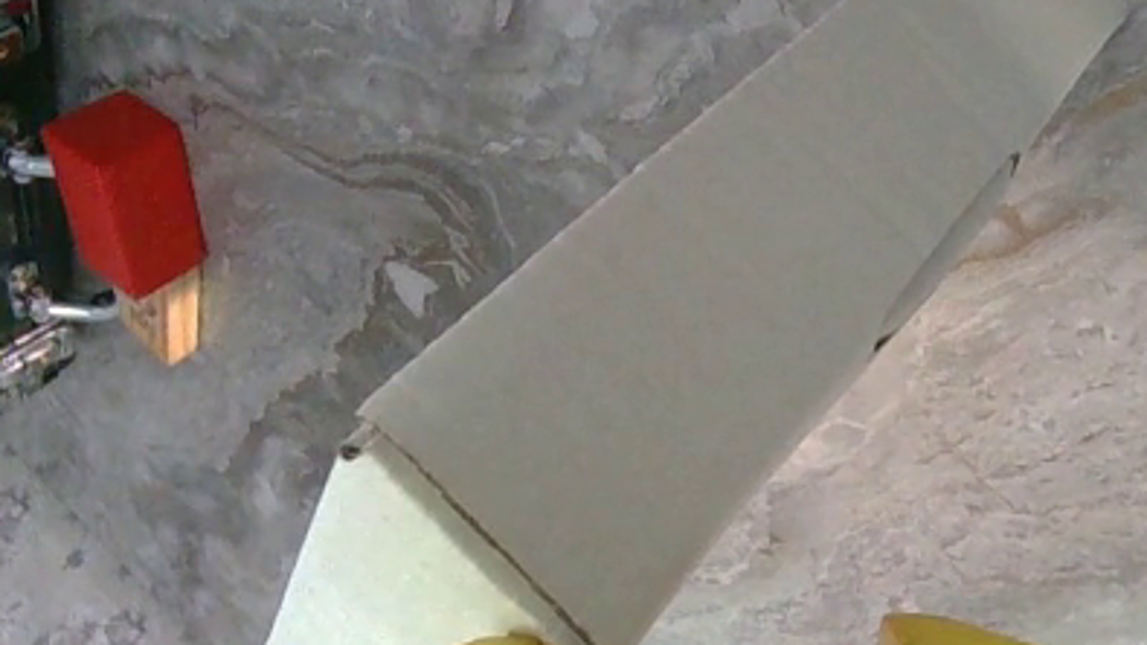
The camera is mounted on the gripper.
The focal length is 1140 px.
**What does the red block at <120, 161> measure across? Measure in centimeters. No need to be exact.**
4 cm.

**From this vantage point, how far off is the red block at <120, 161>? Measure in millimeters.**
349 mm.

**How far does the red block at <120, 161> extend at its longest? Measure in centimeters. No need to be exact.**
7 cm.

